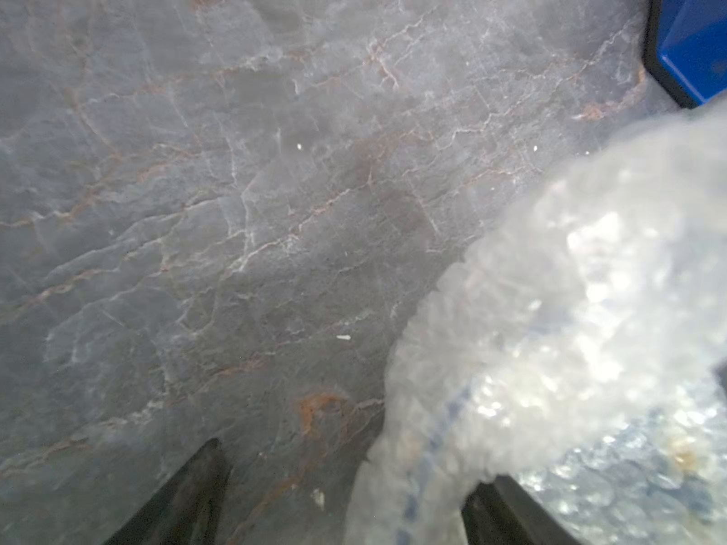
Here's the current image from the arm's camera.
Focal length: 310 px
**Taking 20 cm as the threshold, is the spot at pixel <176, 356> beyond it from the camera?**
no

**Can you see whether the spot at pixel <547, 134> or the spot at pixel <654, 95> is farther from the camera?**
the spot at pixel <654, 95>

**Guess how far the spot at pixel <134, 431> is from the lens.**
roughly 8.3 cm

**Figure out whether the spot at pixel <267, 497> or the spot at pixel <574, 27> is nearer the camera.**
the spot at pixel <267, 497>

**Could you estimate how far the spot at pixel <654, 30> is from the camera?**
roughly 24.4 cm

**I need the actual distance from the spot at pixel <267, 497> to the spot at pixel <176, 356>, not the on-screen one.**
roughly 5.2 cm

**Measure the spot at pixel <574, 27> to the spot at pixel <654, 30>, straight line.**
roughly 8.7 cm

